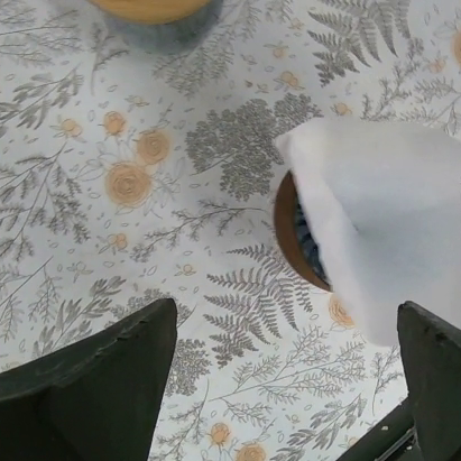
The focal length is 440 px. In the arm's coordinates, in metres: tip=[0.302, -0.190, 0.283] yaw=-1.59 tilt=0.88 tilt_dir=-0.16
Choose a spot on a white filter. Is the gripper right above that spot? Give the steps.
White filter: at (406, 184)
Spot straight below the gripper: (238, 273)
Offset right in the picture ≈ 0.060 m
Offset up in the picture ≈ 0.050 m
Picture right, in the arm's axes = (cos(yaw), sin(yaw)) = (cos(-1.59), sin(-1.59)) = (-0.019, -1.000)
Picture up, in the arm's axes = (-sin(yaw), cos(yaw)) = (1.000, -0.019)
Move = offset right × picture right + offset up × picture up = 0.060 × (-0.019, -1.000) + 0.050 × (1.000, -0.019) = (0.049, -0.061) m
Target = tip + move = (0.302, -0.190) + (0.049, -0.061) = (0.351, -0.251) m
Distance to move = √(0.049² + (-0.061)²) = 0.078 m
Lined up (within 0.02 m)? 0.078 ≥ 0.02, so no
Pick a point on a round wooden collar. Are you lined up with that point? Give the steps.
Round wooden collar: at (139, 1)
Spot straight below the gripper: (238, 273)
Offset right in the picture ≈ -0.076 m
Offset up in the picture ≈ 0.186 m
Picture right, in the arm's axes = (cos(yaw), sin(yaw)) = (cos(-1.59), sin(-1.59)) = (-0.019, -1.000)
Picture up, in the arm's axes = (-sin(yaw), cos(yaw)) = (1.000, -0.019)
Move = offset right × picture right + offset up × picture up = -0.076 × (-0.019, -1.000) + 0.186 × (1.000, -0.019) = (0.187, 0.072) m
Target = tip + move = (0.302, -0.190) + (0.187, 0.072) = (0.489, -0.118) m
Distance to move = √(0.187² + 0.072²) = 0.200 m
Lined up (within 0.02 m)? 0.200 ≥ 0.02, so no
